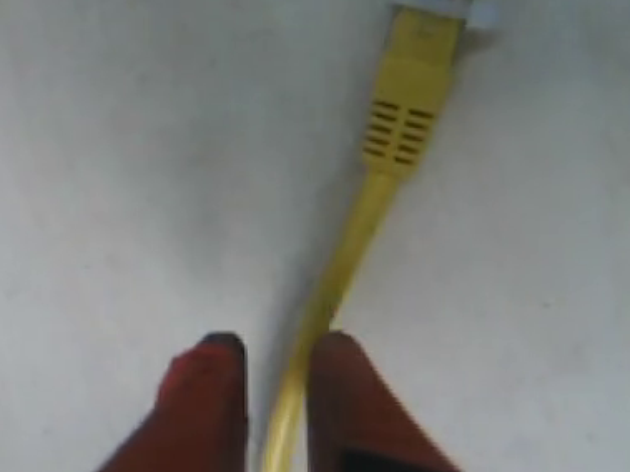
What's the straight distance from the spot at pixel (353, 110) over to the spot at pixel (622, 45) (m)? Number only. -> 0.043
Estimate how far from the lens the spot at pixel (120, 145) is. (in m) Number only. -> 0.147
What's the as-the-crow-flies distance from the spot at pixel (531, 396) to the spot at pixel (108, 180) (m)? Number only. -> 0.082
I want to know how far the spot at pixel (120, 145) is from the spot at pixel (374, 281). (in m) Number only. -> 0.052
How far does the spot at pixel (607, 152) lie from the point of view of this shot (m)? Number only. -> 0.133
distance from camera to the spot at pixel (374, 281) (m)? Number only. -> 0.142
